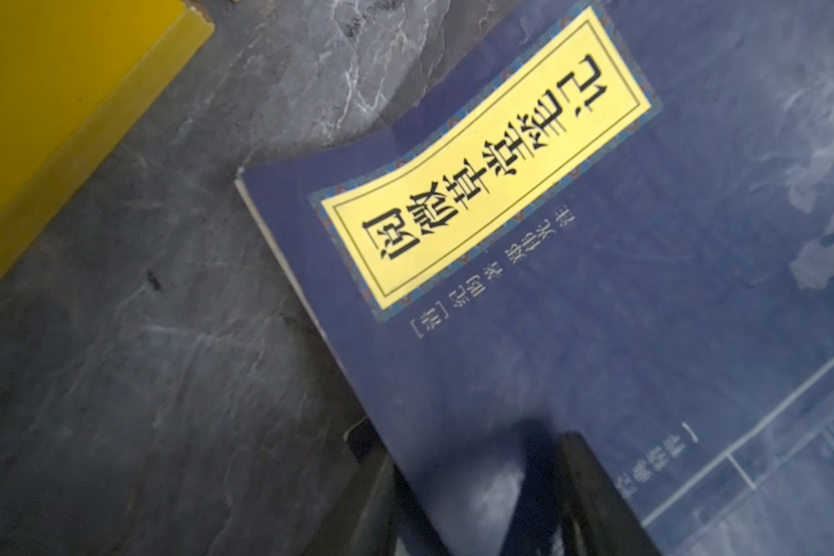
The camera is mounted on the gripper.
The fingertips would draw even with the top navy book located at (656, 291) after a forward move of 0.9 in.
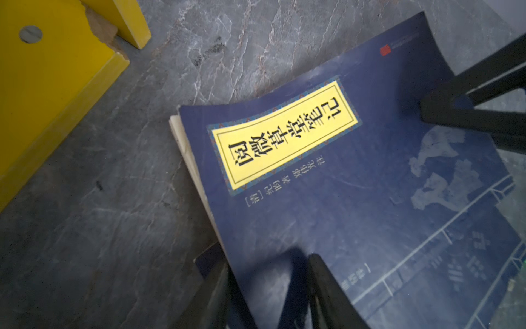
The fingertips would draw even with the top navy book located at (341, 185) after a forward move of 1.2 in.
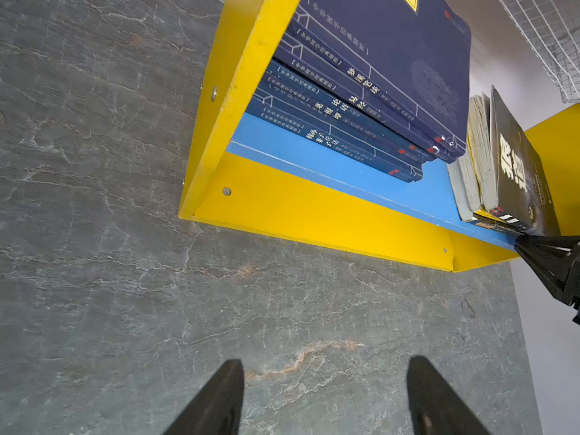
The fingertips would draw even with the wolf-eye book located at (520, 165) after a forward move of 11.1 in.
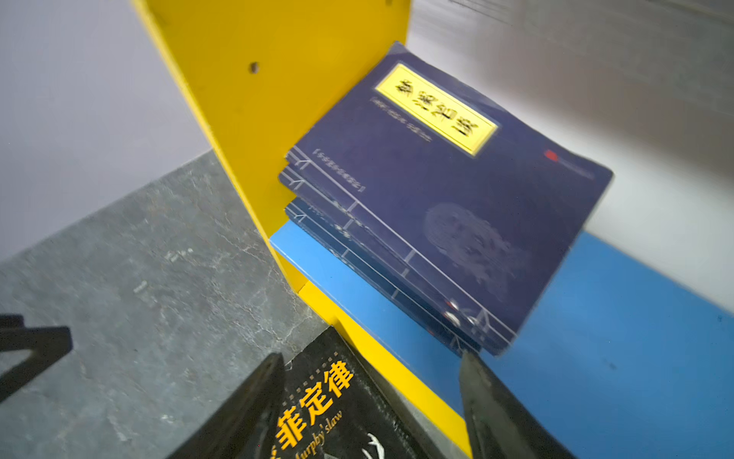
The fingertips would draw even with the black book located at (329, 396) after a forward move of 4.1 in.
